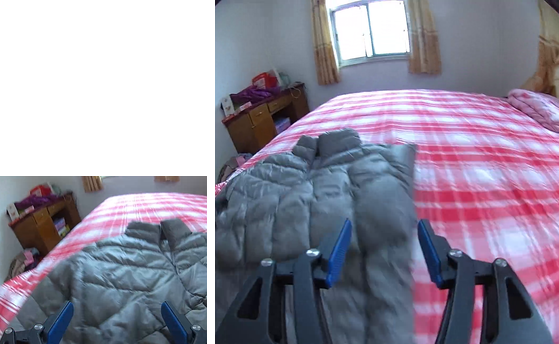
Q: Estimate depth: the grey puffer jacket at (154,282).
A. 19.6 centimeters
B. 40.9 centimeters
C. 9.4 centimeters
A: A
Q: Kindly provide the distance between the grey puffer jacket at (154,282) and the spot at pixel (177,288).
A. 2.6 centimeters
B. 1.5 centimeters
C. 4.5 centimeters
A: C
Q: how far is it the spot at pixel (146,199) to the spot at pixel (59,205)
A. 147.2 centimeters
B. 262.6 centimeters
A: A
Q: Based on this photo, what's the distance between the spot at pixel (123,201) and the spot at pixel (61,195)?
A. 145.3 centimeters
B. 272.8 centimeters
C. 511.9 centimeters
A: A
Q: Which is the far one, the spot at pixel (146,199) or the spot at pixel (61,281)?
A. the spot at pixel (61,281)
B. the spot at pixel (146,199)
A: B
Q: Quick check: how far is the spot at pixel (61,281) from the spot at pixel (154,251)?
A. 5.8 centimeters
B. 9.1 centimeters
C. 22.8 centimeters
D. 14.4 centimeters
A: C
